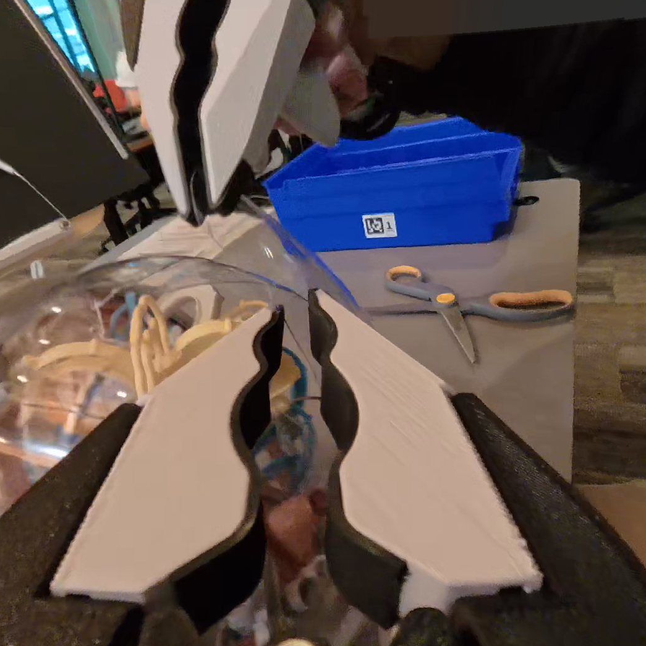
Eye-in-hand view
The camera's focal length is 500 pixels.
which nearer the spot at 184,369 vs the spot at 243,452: the spot at 243,452
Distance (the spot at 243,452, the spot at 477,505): 1.5 inches
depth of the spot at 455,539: 2.7 inches
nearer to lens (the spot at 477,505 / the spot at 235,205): the spot at 477,505
